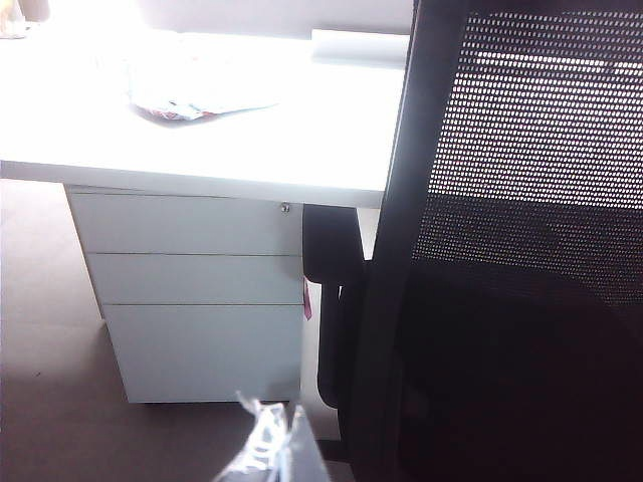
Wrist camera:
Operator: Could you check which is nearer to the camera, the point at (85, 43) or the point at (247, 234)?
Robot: Should be the point at (247, 234).
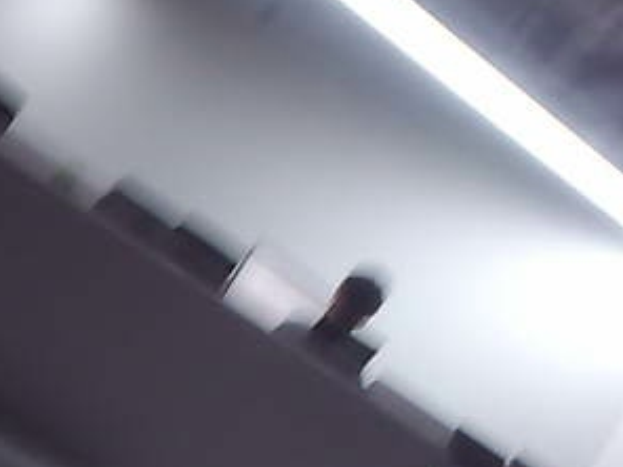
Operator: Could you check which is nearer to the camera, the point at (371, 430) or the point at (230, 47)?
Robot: Should be the point at (371, 430).
